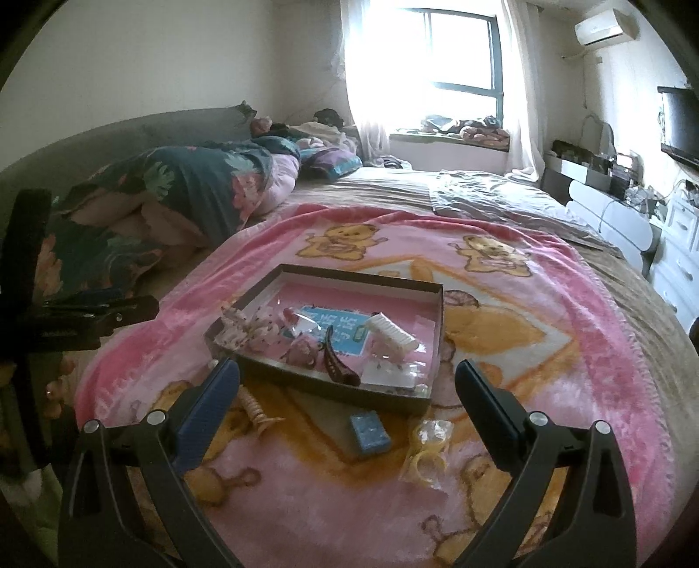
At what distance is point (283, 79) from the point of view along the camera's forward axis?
233.0 centimetres

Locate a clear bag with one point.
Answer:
[427, 455]

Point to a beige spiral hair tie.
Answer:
(252, 409)

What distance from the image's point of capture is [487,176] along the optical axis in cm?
148.0

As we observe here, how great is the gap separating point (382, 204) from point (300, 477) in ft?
3.02

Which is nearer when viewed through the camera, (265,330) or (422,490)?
(422,490)

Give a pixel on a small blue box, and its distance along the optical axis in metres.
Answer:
(369, 431), 0.227 metres

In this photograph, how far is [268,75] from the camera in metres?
2.09

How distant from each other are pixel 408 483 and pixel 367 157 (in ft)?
9.06

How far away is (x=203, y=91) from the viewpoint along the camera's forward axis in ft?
4.72

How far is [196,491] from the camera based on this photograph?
7.03 inches

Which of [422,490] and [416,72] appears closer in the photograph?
[422,490]

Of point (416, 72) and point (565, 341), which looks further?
point (416, 72)

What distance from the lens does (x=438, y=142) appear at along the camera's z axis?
2.42 metres

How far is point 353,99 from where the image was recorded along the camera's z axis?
2281 mm

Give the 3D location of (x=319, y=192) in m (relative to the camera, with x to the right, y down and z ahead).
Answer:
(-0.126, -0.431, 1.163)

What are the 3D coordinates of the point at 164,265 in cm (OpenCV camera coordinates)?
(-49.9, -5.9, 61.3)

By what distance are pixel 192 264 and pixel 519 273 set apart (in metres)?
0.81

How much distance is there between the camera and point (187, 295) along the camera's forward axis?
49.9 cm

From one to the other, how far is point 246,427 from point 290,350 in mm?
115

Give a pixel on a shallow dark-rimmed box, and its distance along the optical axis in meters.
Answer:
(363, 278), 0.460 meters
